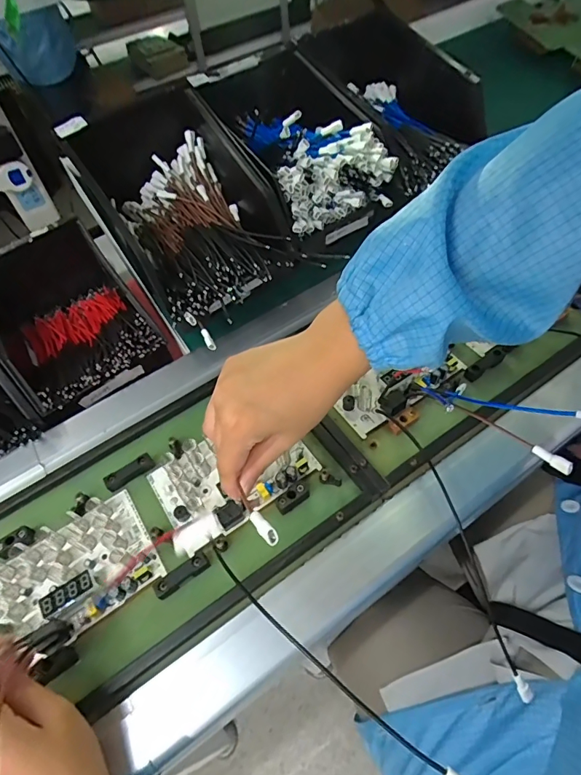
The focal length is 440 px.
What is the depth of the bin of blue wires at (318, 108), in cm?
53.8
